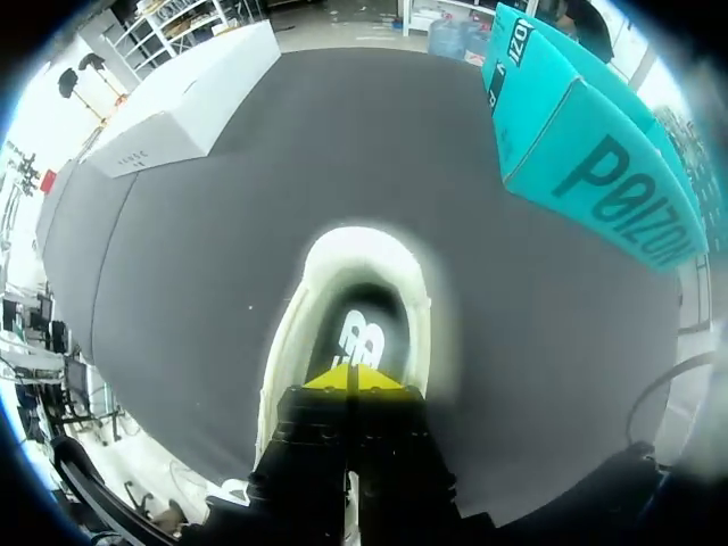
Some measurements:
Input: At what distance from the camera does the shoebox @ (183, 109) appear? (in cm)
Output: Approximately 18.1 cm.
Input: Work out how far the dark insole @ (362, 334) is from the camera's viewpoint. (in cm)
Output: Somewhere near 14.3 cm.
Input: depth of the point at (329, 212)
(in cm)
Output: It's about 21.6 cm away.
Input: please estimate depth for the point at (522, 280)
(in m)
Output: Somewhere near 0.186 m.
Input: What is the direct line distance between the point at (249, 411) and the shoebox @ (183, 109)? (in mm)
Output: About 347 mm apart.
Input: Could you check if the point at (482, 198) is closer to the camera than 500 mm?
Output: yes
